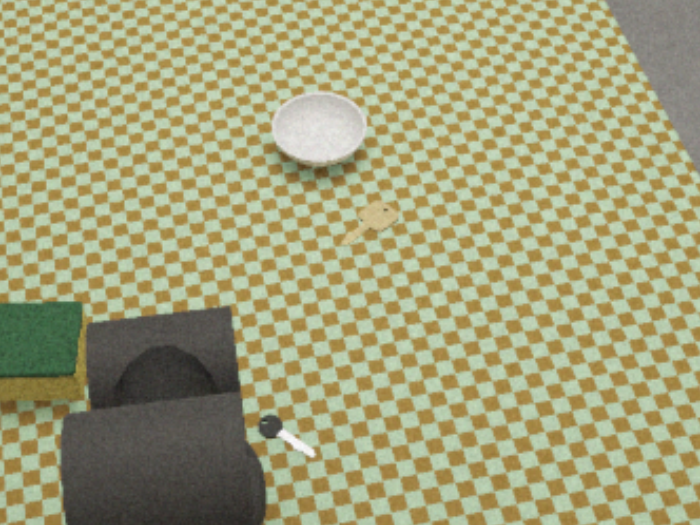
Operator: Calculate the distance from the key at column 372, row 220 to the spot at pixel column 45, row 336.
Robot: 293 millimeters
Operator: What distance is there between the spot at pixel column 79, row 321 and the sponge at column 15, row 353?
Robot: 53 millimeters
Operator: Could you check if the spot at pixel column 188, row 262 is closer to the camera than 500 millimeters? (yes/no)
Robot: No
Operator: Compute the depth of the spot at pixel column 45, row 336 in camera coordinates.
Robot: 898 millimeters
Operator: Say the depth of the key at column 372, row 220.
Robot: 1018 millimeters
